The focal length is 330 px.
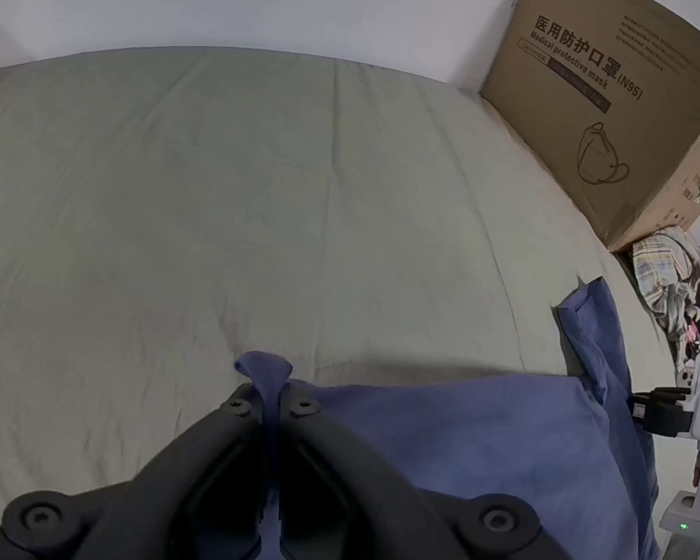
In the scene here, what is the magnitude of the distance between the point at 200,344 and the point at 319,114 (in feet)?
1.302

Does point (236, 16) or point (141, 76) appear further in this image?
point (236, 16)

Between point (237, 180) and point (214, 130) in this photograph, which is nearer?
point (237, 180)

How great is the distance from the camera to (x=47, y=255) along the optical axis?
0.203 m

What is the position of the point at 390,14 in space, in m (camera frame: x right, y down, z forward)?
(0.140, -0.634, 0.619)

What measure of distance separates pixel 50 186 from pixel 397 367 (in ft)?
1.329

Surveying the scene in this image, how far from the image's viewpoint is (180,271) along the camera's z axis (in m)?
0.247

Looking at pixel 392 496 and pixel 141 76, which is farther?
pixel 141 76

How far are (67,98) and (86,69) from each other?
0.467ft

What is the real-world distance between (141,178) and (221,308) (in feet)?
0.605

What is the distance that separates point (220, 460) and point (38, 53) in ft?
3.195

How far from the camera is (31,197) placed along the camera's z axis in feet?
0.727

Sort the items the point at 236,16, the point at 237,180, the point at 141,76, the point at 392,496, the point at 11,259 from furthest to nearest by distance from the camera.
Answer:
the point at 236,16, the point at 141,76, the point at 237,180, the point at 11,259, the point at 392,496

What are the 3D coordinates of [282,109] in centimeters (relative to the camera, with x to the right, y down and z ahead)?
(-9.5, -26.2, 44.3)

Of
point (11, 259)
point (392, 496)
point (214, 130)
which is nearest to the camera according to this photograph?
point (392, 496)

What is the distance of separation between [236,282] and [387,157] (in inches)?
11.59

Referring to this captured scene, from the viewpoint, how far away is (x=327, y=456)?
0.072 m

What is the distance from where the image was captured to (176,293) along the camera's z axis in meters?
0.235

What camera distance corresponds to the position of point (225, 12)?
0.517 m

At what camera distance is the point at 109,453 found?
15.5cm

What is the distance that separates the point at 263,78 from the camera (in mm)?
495

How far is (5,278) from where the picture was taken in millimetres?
173

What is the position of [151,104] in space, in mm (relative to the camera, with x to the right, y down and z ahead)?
(-284, -262, 368)
